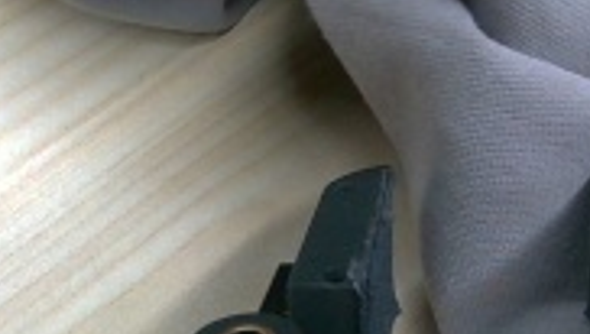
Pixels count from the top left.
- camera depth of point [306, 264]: 0.077 m
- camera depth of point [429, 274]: 0.102 m
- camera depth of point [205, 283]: 0.128 m
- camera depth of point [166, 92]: 0.143 m
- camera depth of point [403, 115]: 0.105 m
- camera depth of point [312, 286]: 0.072 m
